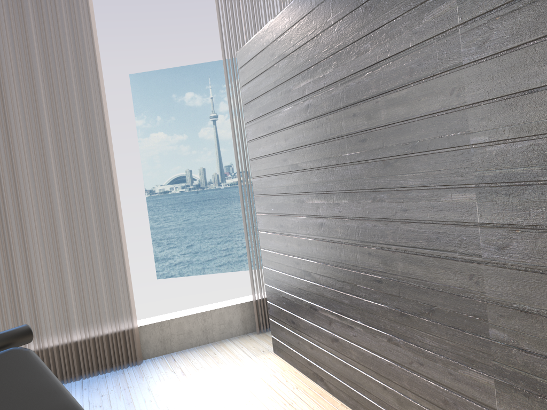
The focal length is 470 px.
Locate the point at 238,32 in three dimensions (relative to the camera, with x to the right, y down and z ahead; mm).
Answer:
(-279, -1377, 3774)

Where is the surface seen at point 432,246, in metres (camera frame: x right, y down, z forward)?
(0.58, 0.15, 1.73)

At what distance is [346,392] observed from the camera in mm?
2485

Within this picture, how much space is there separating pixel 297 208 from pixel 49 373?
148 centimetres

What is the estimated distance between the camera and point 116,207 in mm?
3416

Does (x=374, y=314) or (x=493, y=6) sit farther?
(x=374, y=314)

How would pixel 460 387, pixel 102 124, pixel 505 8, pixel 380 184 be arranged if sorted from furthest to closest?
pixel 102 124 → pixel 380 184 → pixel 460 387 → pixel 505 8

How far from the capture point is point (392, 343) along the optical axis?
6.71ft

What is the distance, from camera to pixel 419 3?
164 centimetres

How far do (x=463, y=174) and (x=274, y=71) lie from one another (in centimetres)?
152

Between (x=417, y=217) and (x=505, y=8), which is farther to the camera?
(x=417, y=217)

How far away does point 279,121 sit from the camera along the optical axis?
280 centimetres

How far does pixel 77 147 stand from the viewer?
3.31 metres

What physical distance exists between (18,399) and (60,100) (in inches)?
86.2

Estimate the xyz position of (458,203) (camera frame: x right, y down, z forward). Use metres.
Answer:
(0.62, -0.01, 1.59)

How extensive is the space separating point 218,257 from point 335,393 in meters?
31.3

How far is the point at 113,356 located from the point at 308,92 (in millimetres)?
2345

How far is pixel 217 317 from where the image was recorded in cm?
380

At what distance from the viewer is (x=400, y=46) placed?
1750mm

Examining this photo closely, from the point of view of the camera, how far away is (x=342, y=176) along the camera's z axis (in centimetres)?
224

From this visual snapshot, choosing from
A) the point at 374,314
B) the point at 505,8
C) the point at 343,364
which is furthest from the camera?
the point at 343,364

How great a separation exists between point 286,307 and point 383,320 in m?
1.09

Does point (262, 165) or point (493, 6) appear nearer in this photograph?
point (493, 6)
